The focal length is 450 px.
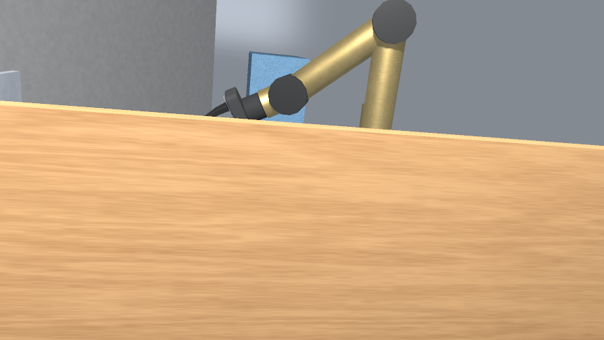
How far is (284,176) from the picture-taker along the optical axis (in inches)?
14.75

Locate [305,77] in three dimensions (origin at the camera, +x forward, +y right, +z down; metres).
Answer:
(1.029, 0.007, -0.210)

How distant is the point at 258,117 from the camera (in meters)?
1.070

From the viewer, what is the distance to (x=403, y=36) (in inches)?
37.15

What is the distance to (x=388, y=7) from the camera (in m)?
0.933

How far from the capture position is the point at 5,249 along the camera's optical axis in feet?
1.174

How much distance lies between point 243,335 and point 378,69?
0.718m

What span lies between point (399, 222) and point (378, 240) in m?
0.024

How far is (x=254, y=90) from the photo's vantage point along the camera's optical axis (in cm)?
249.1

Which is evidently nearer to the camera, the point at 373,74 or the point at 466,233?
the point at 466,233

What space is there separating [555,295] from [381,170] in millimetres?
231

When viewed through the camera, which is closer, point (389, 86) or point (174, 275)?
point (174, 275)

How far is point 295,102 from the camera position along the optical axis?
1036 millimetres

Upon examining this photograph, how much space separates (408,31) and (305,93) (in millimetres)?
259

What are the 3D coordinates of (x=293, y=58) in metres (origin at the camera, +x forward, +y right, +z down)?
(2.475, -0.046, -0.613)

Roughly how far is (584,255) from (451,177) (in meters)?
0.169

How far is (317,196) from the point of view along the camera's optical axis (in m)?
0.384

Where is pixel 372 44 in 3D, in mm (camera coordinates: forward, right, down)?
(977, 153, -273)

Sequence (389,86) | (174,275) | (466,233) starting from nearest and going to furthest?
(174,275)
(466,233)
(389,86)

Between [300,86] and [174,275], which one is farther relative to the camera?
[300,86]

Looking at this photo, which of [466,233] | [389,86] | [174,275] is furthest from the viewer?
[389,86]

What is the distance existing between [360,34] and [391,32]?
6.9 centimetres

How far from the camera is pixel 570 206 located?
16.66 inches
